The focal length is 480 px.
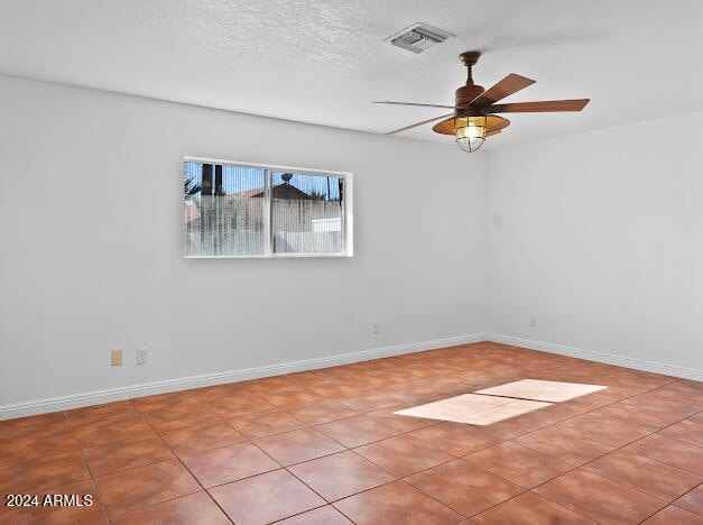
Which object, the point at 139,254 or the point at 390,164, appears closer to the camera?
the point at 139,254

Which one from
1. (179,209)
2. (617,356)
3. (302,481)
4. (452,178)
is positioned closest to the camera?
(302,481)

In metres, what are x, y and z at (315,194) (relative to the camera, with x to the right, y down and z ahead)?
(-0.36, -0.67, 4.78)

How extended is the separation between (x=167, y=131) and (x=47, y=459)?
2.48m

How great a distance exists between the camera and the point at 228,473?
2.49 metres

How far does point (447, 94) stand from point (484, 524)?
299 centimetres

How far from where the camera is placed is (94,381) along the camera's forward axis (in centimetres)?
359

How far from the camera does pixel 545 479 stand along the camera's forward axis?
2.42 m

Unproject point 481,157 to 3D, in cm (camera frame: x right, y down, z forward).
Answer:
(164, -132, 604)

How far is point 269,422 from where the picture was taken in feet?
10.7

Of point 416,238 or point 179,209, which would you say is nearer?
point 179,209

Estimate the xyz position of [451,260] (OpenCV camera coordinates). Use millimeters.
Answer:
(1193, -20, 5738)

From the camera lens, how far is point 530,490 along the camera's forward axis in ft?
7.58

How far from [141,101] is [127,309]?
64.0 inches

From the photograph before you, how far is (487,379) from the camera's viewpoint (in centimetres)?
430

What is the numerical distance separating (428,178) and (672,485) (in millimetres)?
3838

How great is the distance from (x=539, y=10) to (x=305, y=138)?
2.57m

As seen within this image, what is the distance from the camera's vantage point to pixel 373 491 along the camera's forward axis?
7.55ft

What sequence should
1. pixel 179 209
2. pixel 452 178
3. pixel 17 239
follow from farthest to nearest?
pixel 452 178, pixel 179 209, pixel 17 239

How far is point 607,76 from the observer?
340 centimetres

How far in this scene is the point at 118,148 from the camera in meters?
3.68

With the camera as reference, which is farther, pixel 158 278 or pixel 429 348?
pixel 429 348

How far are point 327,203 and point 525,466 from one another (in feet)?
10.1
